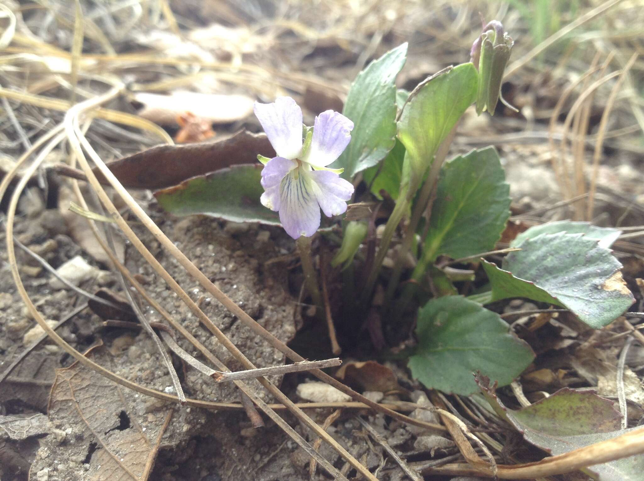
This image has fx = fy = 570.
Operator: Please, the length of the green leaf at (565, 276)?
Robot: 0.9 inches
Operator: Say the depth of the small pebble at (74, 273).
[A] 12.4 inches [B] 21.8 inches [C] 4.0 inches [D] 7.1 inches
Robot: C
